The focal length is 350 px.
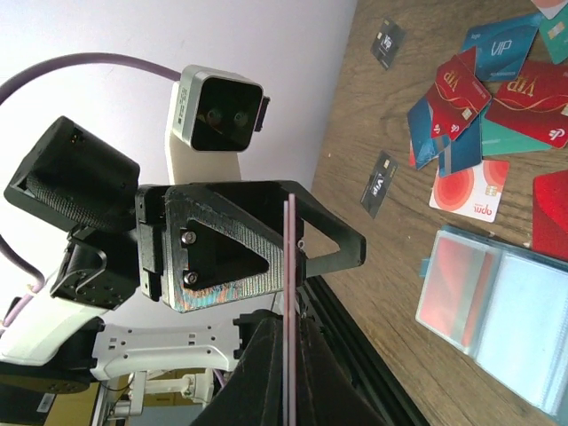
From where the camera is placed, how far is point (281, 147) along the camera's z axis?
75.5cm

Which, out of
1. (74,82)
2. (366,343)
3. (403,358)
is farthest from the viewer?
(74,82)

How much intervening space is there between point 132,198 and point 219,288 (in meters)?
0.115

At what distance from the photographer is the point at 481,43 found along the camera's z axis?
0.339 m

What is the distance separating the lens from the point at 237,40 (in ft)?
2.189

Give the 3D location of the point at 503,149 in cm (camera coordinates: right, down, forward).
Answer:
(19.4, -5.6, 30.0)

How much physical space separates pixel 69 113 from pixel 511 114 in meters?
0.690

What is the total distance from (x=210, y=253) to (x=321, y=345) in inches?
4.62

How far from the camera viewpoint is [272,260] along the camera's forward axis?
0.150m

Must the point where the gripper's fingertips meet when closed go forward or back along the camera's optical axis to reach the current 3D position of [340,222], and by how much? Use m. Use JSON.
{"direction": "forward", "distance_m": 0.090}

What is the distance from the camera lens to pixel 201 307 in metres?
0.175

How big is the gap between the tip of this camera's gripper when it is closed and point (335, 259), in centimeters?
9.7

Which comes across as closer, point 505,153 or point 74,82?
point 505,153

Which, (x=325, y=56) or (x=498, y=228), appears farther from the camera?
(x=325, y=56)

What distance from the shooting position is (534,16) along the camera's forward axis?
0.289m

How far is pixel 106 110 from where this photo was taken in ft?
2.126

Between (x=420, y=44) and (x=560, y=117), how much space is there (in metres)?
0.231

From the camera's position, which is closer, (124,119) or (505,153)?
(505,153)

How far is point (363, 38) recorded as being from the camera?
591mm

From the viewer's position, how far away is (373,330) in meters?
0.451

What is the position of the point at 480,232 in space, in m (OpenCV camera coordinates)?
(0.180, 0.018, 0.312)

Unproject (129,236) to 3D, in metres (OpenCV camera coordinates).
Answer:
(-0.126, 0.019, 0.283)

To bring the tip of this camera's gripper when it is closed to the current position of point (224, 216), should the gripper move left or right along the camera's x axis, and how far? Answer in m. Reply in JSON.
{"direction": "left", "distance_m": 0.028}

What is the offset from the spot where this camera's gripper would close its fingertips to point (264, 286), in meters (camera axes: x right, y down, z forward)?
(-0.010, -0.002, 0.059)

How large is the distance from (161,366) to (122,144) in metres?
0.425

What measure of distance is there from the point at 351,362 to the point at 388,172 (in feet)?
0.885

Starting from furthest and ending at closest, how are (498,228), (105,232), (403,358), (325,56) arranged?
(325,56) > (403,358) > (498,228) > (105,232)
